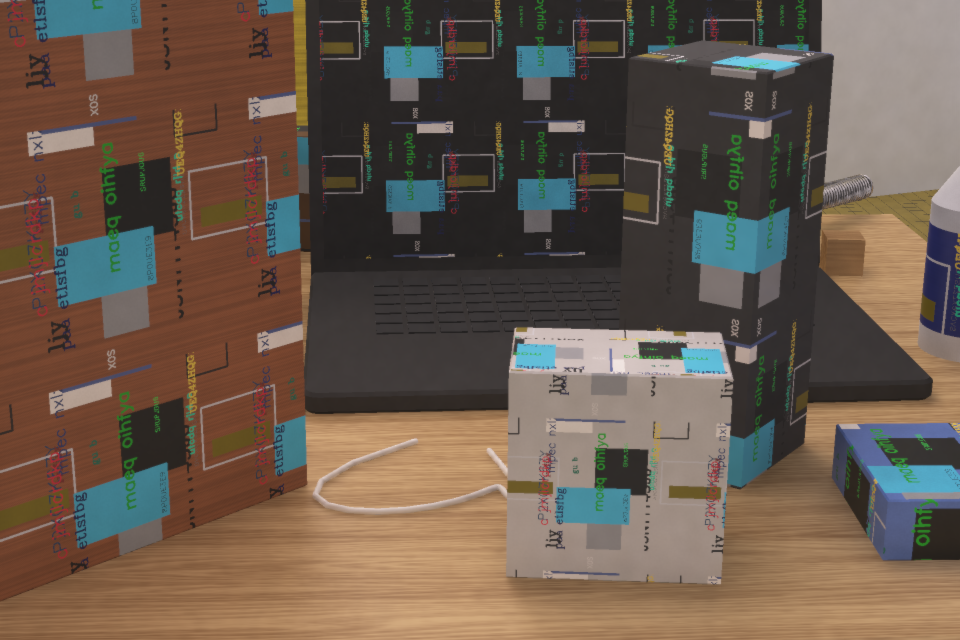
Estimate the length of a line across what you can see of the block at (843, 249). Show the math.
Physical size ≈ 3.1 cm
Edges: (843, 230), (843, 275)
Size in pixels = 275 - 230 = 45 px
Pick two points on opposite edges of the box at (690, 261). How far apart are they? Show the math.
Physical size ≈ 9.8 cm
Edges: (622, 257), (817, 271)
Size in pixels = √((817 - 622)² + (271 - 257)²) = 196 px
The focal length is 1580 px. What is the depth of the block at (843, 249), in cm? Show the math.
Distance from the camera = focal length × physical size / size in pixels = 1580 × 3.1 / 45 = 108.8 cm
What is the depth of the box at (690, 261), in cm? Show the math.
Distance from the camera = focal length × physical size / size in pixels = 1580 × 9.8 / 196 = 79.0 cm
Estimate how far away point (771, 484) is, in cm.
75.8
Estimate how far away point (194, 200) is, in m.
0.667
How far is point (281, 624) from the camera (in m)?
0.626
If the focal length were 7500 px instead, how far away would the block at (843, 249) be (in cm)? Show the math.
Distance from the camera = focal length × physical size / size in pixels = 7500 × 3.1 / 45 = 516.7 cm
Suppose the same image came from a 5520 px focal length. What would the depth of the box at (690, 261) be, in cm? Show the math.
Distance from the camera = focal length × physical size / size in pixels = 5520 × 9.8 / 196 = 276.0 cm
